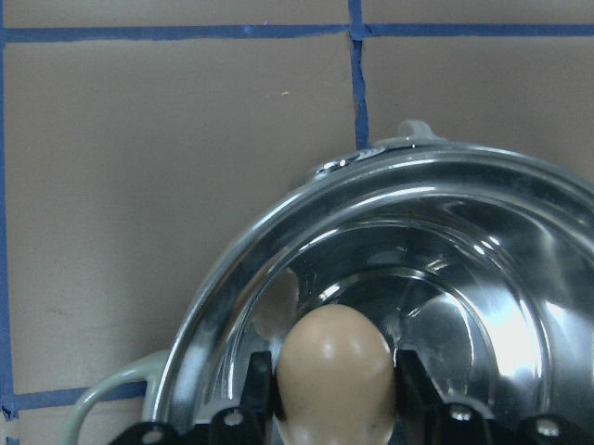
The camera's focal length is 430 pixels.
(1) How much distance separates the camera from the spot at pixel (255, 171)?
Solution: Approx. 28.1 centimeters.
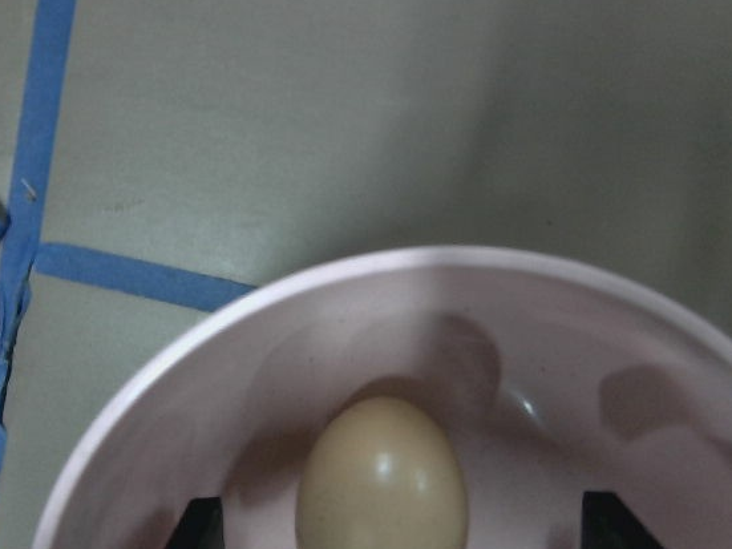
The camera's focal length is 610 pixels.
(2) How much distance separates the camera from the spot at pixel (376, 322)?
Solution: Approx. 15.4 centimeters.
